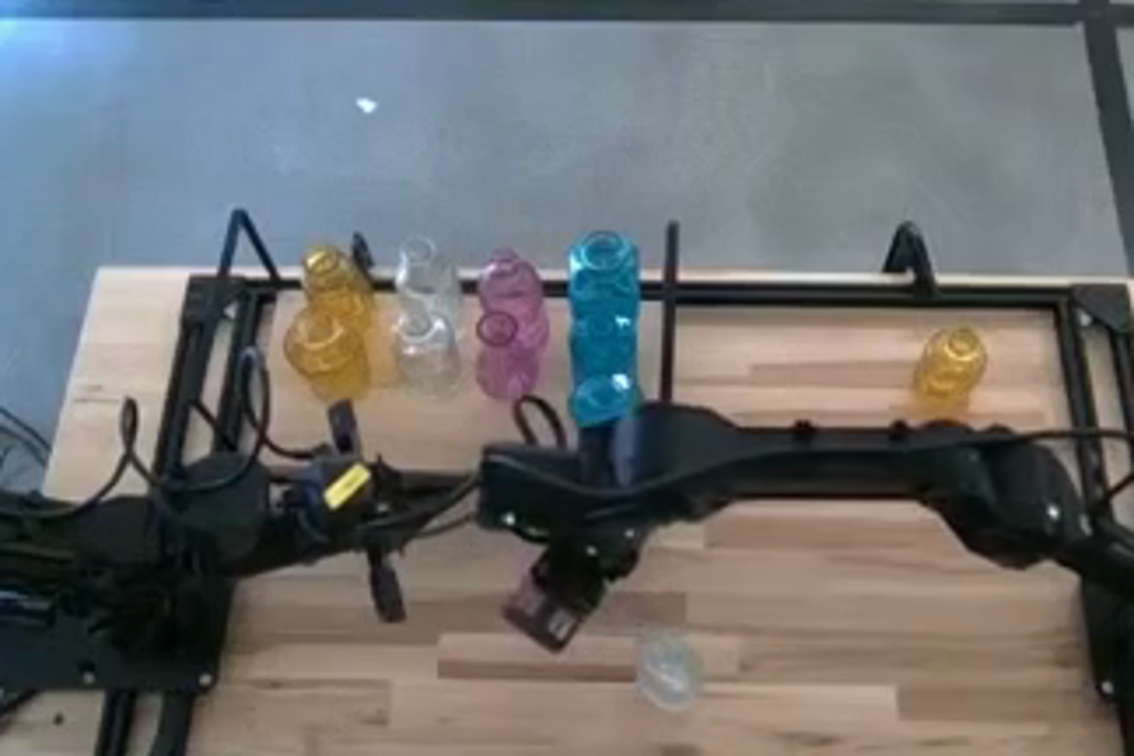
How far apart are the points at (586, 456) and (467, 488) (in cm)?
19.6
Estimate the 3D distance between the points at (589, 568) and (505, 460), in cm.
15.0
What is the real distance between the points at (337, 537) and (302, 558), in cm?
4.1
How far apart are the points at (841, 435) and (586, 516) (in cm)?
17.5
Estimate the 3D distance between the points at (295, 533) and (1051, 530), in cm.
55.3
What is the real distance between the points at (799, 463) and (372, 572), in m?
0.35
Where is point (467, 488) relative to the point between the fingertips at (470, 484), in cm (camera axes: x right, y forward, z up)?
-0.2, -0.7, -0.3
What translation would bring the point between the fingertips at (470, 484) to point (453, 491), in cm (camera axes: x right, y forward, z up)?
-1.3, -1.2, -0.6
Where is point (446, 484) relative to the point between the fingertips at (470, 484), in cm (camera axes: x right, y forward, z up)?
-1.8, -1.2, 0.0
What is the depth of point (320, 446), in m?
0.84
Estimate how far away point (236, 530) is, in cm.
79.9
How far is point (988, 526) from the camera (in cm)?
72.5
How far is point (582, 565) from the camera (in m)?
0.86
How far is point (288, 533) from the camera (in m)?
0.86
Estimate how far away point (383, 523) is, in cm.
88.4
